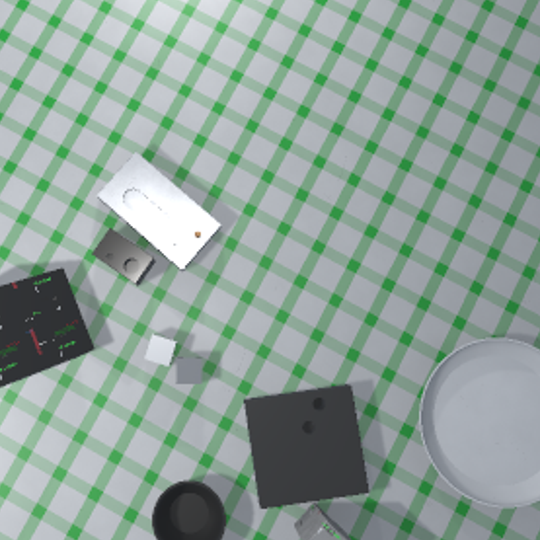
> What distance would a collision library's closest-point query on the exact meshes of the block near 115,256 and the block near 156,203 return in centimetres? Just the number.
1.2
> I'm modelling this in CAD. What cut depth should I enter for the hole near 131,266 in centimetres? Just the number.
2.4
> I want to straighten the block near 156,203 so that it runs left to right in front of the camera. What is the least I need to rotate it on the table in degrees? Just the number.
40
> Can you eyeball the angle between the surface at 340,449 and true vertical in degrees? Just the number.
90
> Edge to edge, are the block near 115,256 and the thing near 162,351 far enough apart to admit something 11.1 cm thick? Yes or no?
No.
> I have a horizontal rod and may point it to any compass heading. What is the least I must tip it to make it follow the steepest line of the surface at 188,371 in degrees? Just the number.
0
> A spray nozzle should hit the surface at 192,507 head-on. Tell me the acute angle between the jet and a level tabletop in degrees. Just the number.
89
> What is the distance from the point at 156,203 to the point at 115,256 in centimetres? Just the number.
8.2
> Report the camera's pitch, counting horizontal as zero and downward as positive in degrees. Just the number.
83
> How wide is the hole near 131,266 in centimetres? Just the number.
1.8
